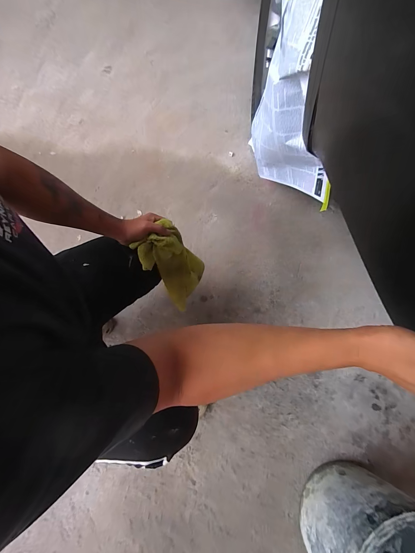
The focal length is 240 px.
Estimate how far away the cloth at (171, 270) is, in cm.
62.7
